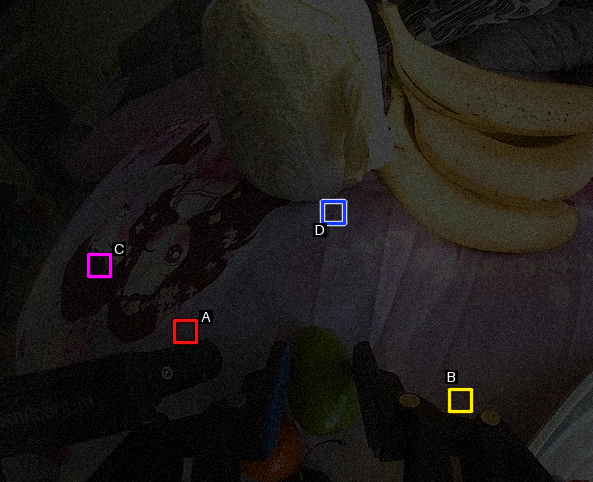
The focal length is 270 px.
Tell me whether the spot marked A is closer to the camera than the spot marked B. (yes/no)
no
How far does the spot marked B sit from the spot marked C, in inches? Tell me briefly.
Just about 14.2 inches.
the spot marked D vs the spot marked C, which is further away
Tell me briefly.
The spot marked C, by depth.
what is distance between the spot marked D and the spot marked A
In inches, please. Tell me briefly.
Around 5.4 inches, point to point.
